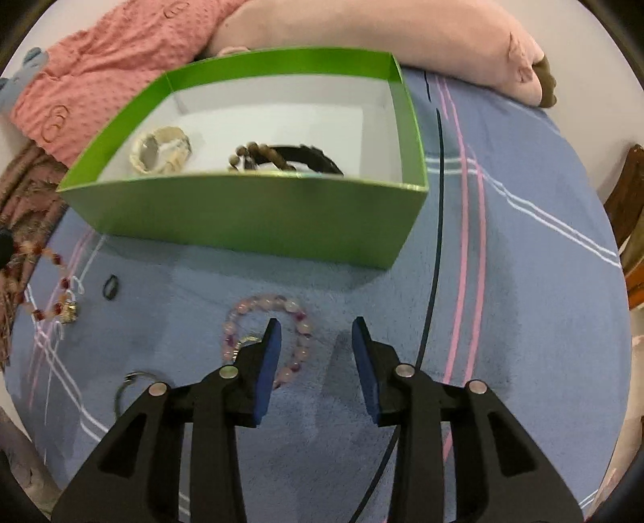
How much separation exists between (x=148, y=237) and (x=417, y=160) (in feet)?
0.64

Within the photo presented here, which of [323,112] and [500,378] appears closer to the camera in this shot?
[500,378]

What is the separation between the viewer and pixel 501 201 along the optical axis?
0.17m

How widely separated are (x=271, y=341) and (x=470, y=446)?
0.281 ft

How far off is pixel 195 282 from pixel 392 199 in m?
0.13

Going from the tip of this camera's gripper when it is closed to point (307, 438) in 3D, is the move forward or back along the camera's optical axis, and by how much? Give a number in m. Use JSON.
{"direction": "back", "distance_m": 0.020}

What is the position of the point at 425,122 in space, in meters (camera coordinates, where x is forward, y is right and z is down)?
(0.215, 0.114, -0.149)

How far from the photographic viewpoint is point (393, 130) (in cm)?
17.3

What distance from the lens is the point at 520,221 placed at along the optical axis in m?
0.17

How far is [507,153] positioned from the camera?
20.8 cm

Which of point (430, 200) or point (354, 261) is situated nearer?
point (354, 261)

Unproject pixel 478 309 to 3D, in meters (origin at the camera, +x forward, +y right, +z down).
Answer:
(0.135, 0.105, 0.030)

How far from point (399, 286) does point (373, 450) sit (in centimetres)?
10.0

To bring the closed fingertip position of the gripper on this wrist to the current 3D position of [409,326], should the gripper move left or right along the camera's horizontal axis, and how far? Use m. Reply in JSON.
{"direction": "right", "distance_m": 0.053}

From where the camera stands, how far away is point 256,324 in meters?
0.14

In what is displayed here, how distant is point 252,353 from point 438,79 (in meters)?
0.46

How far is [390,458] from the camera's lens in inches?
3.98

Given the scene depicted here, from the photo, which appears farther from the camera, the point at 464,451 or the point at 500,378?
the point at 500,378

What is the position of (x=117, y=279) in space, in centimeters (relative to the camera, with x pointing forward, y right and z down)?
(15.5, -16.6, 1.3)

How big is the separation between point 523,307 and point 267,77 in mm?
324

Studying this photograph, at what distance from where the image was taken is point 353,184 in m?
0.09

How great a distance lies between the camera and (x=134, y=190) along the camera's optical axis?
0.11 m

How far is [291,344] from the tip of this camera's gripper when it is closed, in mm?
19

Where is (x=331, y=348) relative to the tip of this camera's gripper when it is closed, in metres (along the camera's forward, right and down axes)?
(0.003, 0.006, 0.011)

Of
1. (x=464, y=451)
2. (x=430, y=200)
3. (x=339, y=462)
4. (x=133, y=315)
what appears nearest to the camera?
(x=464, y=451)

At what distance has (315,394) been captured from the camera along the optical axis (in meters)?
0.12

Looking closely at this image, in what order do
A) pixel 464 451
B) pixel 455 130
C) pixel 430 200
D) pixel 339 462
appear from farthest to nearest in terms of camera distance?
pixel 455 130
pixel 430 200
pixel 339 462
pixel 464 451
